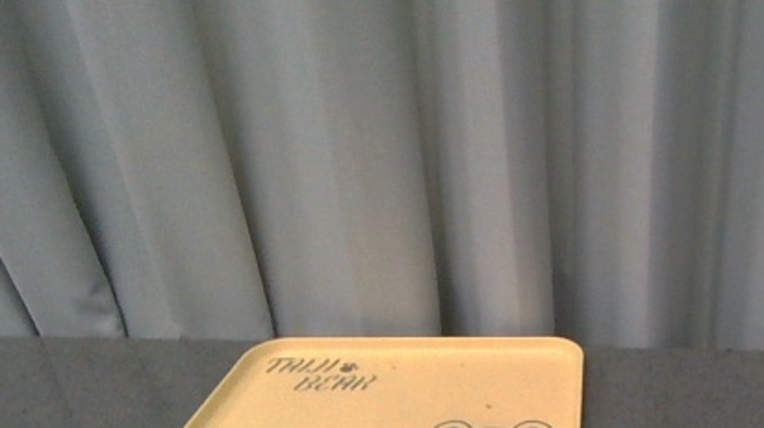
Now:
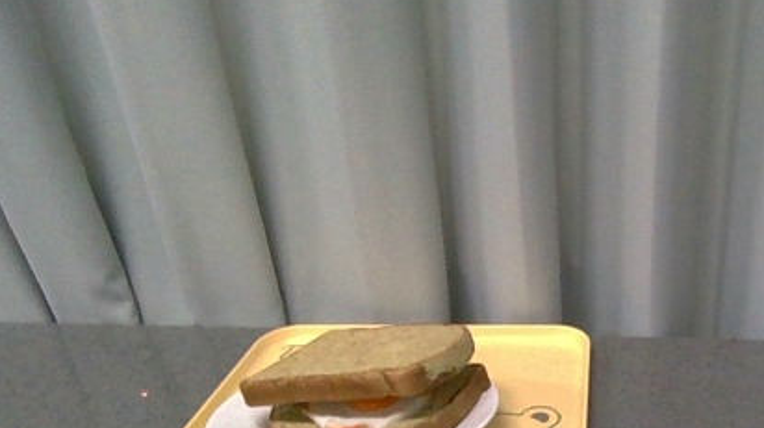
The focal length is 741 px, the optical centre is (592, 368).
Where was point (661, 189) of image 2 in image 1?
[654, 199]
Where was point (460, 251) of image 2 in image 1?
[451, 261]
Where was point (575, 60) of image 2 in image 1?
[567, 67]
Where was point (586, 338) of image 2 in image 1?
[579, 349]
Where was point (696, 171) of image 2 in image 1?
[690, 179]
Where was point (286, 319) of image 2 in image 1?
[274, 331]
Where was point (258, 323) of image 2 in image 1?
[246, 335]
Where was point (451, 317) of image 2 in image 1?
[442, 328]
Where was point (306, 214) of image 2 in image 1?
[294, 224]
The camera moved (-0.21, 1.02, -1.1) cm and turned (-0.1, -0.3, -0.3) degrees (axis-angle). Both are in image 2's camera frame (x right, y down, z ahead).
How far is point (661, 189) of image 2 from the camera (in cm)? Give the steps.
Match in image 1: (654, 199)
Lens distortion: small
Without the rotation = (654, 199) rotated by (0.1, 0.3, 0.3) degrees = (659, 198)
Shift in y = 198 - 189 = 9 px, too small to triangulate
Depth by eye ≈ 65.3 cm
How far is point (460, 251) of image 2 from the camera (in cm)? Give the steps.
Match in image 1: (451, 261)
Lens distortion: small
Without the rotation = (451, 261) rotated by (0.1, 0.3, 0.3) degrees = (456, 259)
Shift in y = 259 - 251 = 8 px, too small to triangulate
Depth by eye ≈ 71.1 cm
